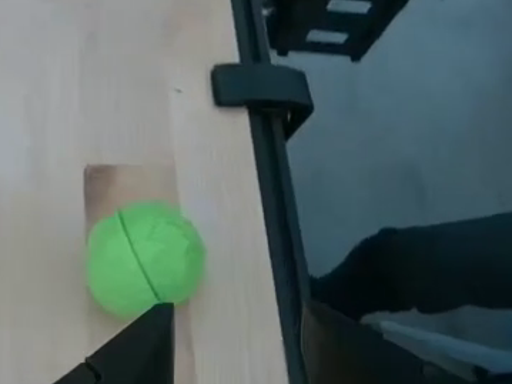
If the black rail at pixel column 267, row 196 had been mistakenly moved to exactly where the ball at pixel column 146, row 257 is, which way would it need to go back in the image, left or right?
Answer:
Right.
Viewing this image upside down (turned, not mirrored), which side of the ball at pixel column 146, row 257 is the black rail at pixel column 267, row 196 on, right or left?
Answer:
Left.
